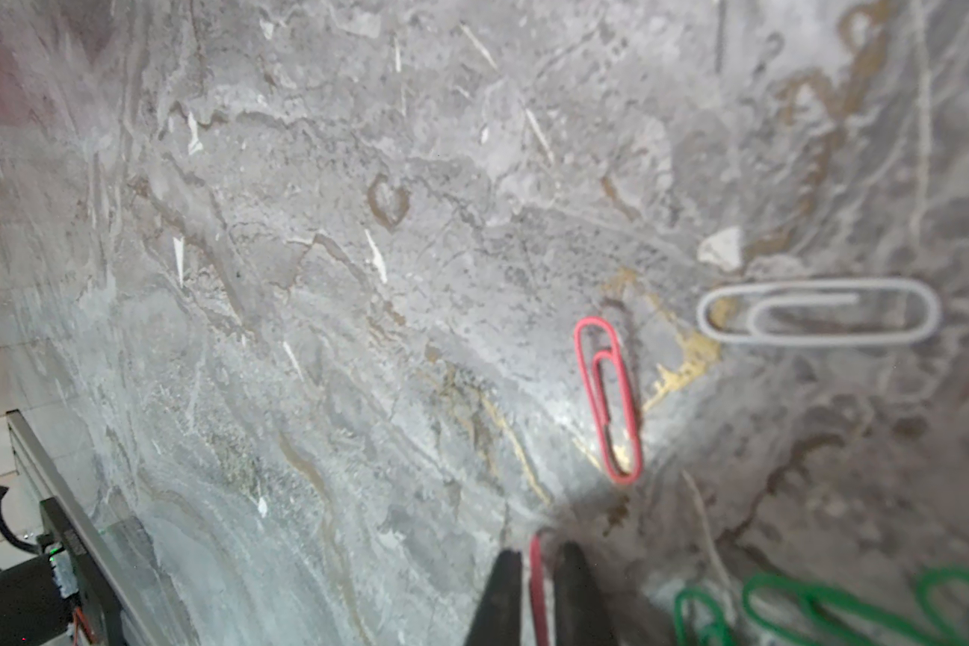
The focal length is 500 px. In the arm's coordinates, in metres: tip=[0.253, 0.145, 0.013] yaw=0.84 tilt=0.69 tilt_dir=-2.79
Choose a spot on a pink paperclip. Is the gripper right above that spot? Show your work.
Pink paperclip: at (589, 321)
Where the gripper would land: (563, 560)
Error right in the picture ≈ 0.005 m
Error up in the picture ≈ 0.046 m
Picture right, in the arm's axes = (cos(yaw), sin(yaw)) = (cos(0.84), sin(0.84)) = (0.667, 0.745)
Picture up, in the arm's axes = (-sin(yaw), cos(yaw)) = (-0.745, 0.667)
Move = error right · picture right + error up · picture up = 0.005 · (0.667, 0.745) + 0.046 · (-0.745, 0.667) = (-0.031, 0.034) m
Goal = tip + move = (0.253, 0.145) + (-0.031, 0.034) = (0.222, 0.179) m
Length of the move = √((-0.031)² + 0.034²) = 0.046 m
Lined up (within 0.02 m)? 0.046 ≥ 0.02, so no
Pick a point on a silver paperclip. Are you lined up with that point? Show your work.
Silver paperclip: at (804, 293)
Where the gripper would land: (563, 560)
Error right in the picture ≈ 0.040 m
Error up in the picture ≈ 0.054 m
Picture right, in the arm's axes = (cos(yaw), sin(yaw)) = (cos(0.84), sin(0.84)) = (0.667, 0.745)
Picture up, in the arm's axes = (-sin(yaw), cos(yaw)) = (-0.745, 0.667)
Move = error right · picture right + error up · picture up = 0.040 · (0.667, 0.745) + 0.054 · (-0.745, 0.667) = (-0.014, 0.066) m
Goal = tip + move = (0.253, 0.145) + (-0.014, 0.066) = (0.239, 0.211) m
Length of the move = √((-0.014)² + 0.066²) = 0.067 m
Lined up (within 0.02 m)? 0.067 ≥ 0.02, so no
